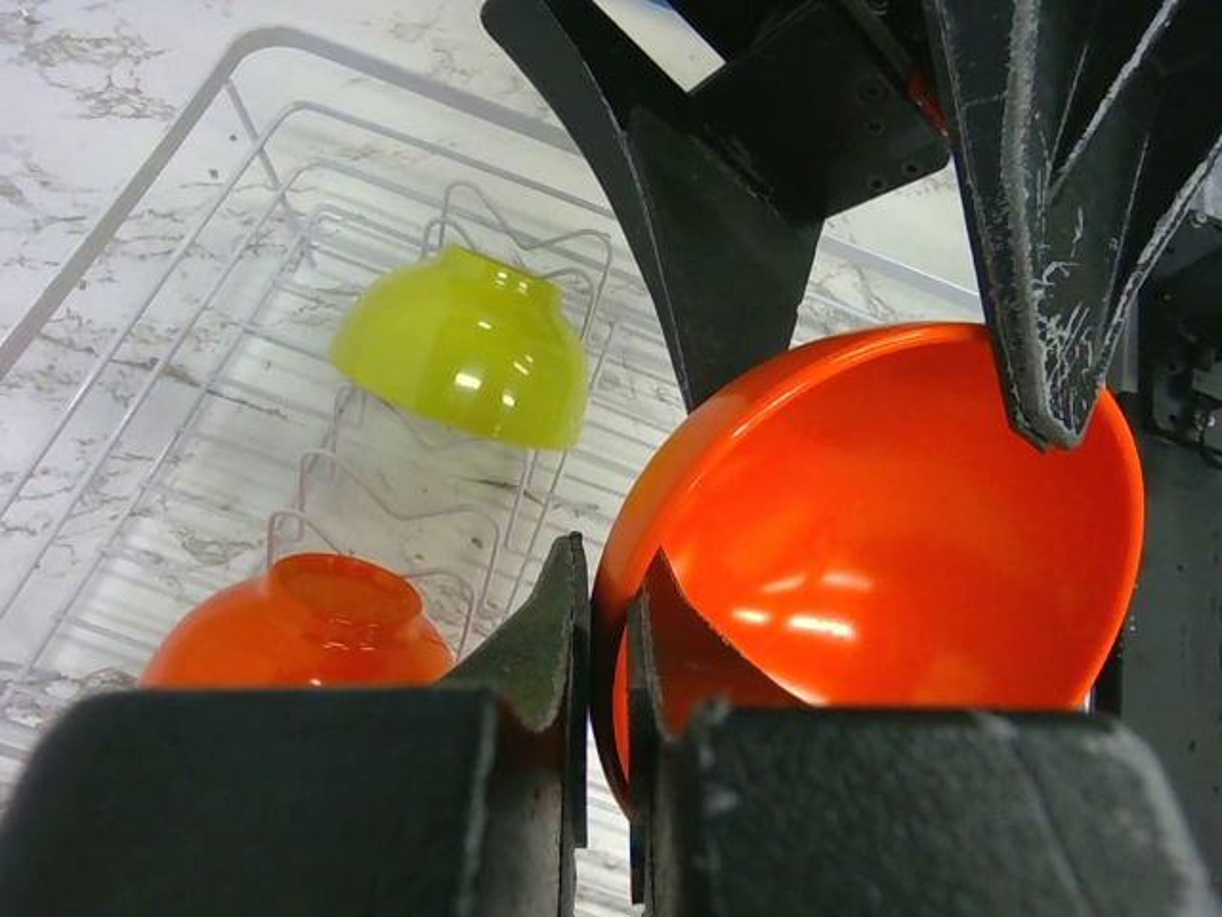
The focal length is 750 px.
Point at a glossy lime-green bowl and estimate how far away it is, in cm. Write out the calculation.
Location: (461, 339)
Edge pixels: (359, 300), (584, 385)
Size in pixels = √((584 - 359)² + (385 - 300)²) = 241 px
Actual size ≈ 9.5 cm
Distance from the camera = focal length · actual size / size in pixels = 750 · 9.5 / 241 = 29.6 cm
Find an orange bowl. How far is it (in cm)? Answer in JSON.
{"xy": [850, 511], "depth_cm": 17.6}
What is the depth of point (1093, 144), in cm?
11.5
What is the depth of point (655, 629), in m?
0.096
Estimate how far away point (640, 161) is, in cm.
16.5
